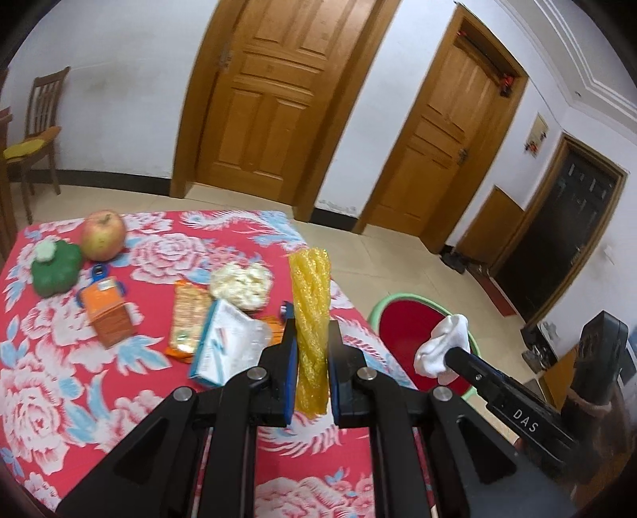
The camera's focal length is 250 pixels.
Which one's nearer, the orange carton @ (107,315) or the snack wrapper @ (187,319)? the orange carton
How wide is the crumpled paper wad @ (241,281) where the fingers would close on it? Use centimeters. 6.9 cm
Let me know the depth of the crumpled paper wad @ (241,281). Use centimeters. 26.2 cm
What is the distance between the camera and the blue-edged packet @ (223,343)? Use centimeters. 20.3 cm
